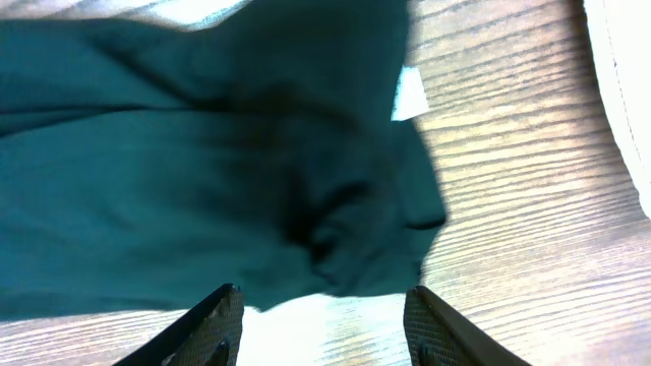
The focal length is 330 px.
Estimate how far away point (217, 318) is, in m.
0.08
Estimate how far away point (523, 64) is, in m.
0.17
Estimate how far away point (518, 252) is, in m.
0.24
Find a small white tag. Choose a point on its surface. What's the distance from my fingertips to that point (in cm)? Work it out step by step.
Where the fingertips would meet: pixel (321, 302), depth ~ 9.5 cm
Small white tag: pixel (410, 106), depth ~ 17.8 cm
Ahead = object depth - fingertip depth = 17.8 - 9.5 = 8.3 cm
Right of the fingertips ~ 4.8 cm
Down from the fingertips ~ -7.5 cm
Total distance = sqrt(ahead**2 + right**2 + down**2) = sqrt(8.3**2 + 4.8**2 + (-7.5)**2) = 12.2 cm
